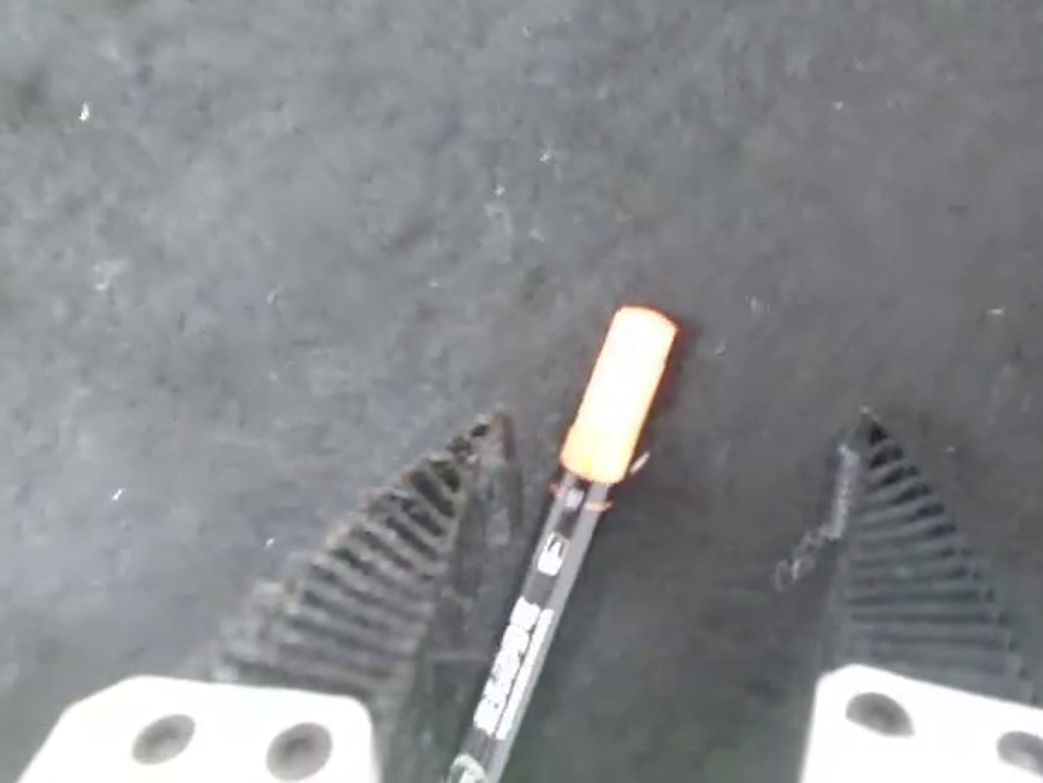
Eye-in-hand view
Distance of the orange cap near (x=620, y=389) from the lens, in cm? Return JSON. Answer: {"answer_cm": 13.4}
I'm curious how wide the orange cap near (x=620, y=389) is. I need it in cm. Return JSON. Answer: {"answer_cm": 1.1}
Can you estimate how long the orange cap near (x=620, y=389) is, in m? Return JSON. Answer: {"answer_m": 0.029}
